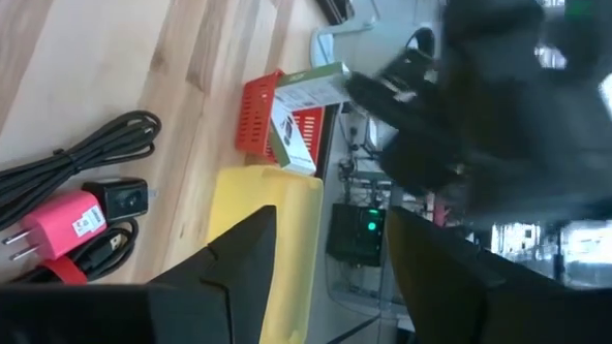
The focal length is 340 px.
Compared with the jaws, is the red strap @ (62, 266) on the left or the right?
left

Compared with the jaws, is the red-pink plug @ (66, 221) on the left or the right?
left

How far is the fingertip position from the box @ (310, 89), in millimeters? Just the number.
330

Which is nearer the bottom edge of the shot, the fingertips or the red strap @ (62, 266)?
the red strap @ (62, 266)

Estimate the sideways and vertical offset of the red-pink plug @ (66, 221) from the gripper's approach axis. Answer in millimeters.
left: 171, down: 63

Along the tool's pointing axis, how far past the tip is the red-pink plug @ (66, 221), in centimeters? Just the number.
10.1

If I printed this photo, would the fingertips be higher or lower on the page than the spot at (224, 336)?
higher

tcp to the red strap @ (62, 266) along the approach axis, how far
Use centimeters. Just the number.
9.7

